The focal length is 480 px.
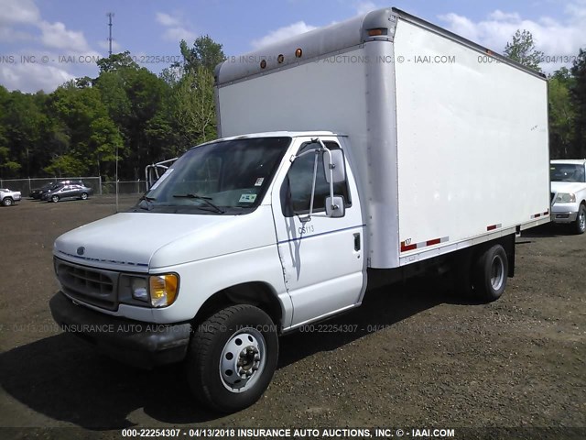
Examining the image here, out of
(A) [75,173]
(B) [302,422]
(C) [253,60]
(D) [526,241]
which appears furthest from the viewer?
(A) [75,173]

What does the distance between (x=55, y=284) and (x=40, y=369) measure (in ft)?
12.3

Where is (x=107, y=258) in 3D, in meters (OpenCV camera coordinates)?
(-1.41, 0.30, 3.67)

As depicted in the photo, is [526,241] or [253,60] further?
[526,241]

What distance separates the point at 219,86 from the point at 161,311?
3.84 metres

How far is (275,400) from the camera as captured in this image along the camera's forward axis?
4.07m

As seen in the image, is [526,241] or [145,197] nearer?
[145,197]

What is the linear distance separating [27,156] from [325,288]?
68.4 meters

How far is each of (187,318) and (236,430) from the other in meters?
0.93

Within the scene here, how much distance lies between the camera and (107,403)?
4047 mm

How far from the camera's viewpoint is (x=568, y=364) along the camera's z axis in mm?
4633

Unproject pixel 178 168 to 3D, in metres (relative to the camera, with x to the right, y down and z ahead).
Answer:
(-1.18, -0.53, 4.93)

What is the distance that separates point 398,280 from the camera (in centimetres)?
559

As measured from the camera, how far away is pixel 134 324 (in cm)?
354

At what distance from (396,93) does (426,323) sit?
285 cm

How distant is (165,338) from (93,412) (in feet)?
3.67

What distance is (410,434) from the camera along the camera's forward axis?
3.49 meters

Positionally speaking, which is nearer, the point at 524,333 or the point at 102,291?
the point at 102,291

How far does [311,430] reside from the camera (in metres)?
3.59

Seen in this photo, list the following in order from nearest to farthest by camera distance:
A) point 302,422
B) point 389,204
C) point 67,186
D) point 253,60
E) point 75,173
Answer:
point 302,422, point 389,204, point 253,60, point 67,186, point 75,173

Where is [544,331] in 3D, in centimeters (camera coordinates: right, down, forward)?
(289, 128, 554)

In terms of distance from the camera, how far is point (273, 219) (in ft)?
13.3

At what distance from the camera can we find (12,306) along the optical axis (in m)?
6.98
